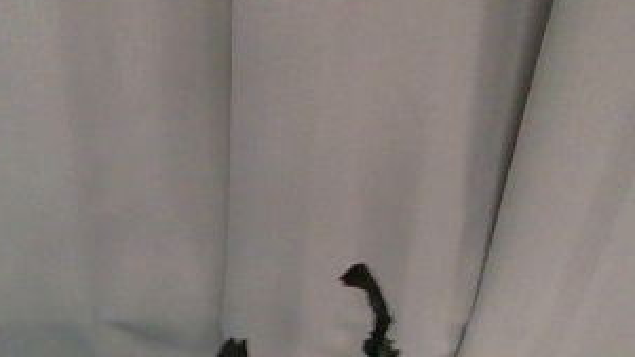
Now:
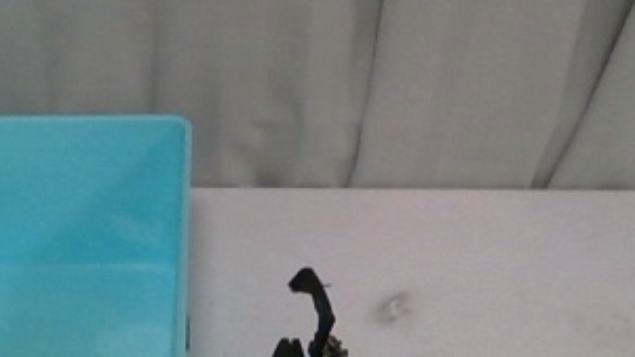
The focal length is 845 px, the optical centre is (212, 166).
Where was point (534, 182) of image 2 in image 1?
out of view
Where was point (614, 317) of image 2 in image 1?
out of view
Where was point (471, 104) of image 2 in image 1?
[601, 301]
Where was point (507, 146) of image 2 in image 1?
out of view
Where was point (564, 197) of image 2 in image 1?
out of view
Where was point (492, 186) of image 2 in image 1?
out of view
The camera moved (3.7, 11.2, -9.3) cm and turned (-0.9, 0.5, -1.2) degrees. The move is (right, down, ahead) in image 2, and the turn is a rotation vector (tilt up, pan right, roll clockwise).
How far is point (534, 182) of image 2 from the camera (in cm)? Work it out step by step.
Match in image 1: out of view, so can't triangulate
Depth ≈ 60.9 cm
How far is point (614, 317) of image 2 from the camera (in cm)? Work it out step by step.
Match in image 1: out of view, so can't triangulate
Depth ≈ 49.5 cm
